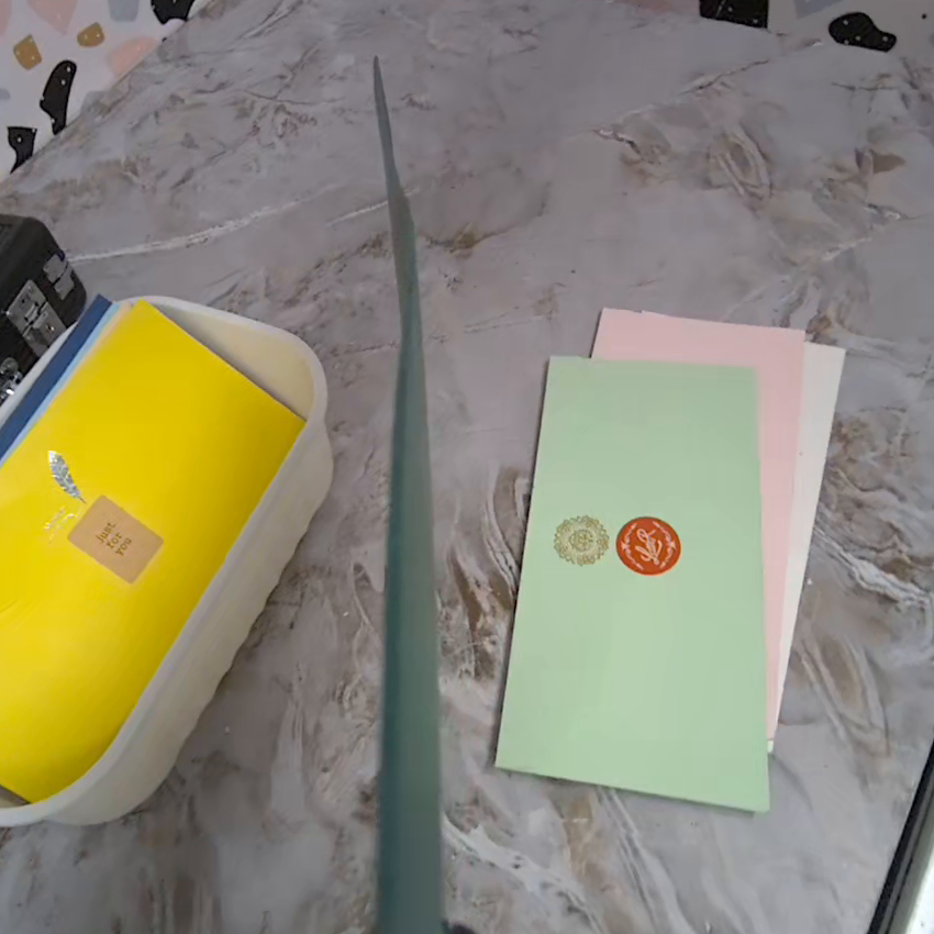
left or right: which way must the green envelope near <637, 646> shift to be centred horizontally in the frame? left
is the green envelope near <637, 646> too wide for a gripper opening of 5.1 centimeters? Yes
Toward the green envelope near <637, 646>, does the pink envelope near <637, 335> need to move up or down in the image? down
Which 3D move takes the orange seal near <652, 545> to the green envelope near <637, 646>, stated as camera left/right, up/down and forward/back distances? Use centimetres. left: 1.5; down: 4.3; back: 2.7
